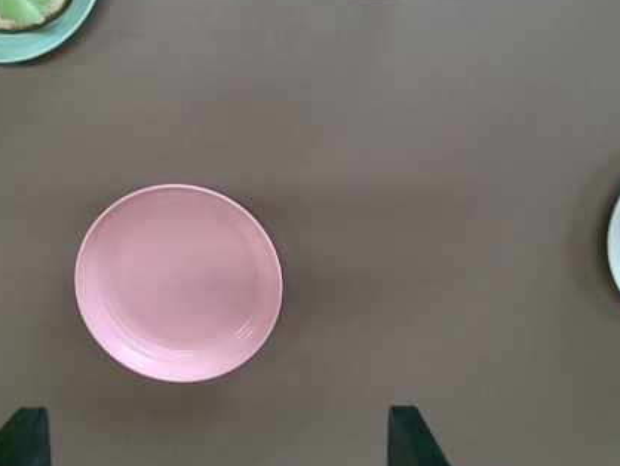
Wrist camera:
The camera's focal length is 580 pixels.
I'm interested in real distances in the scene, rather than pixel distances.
Point (80, 426) and point (416, 321) are 368 mm apart.
The distance from the camera to point (66, 288) comes out to 561 mm.
Seen from the camera, point (324, 340) lies at a depth of 590 mm.
The distance between the lens and point (119, 312) is 563 mm.
The photo places point (318, 340) at a depth of 590 mm.
The distance from the camera to point (416, 321) is 589 mm.
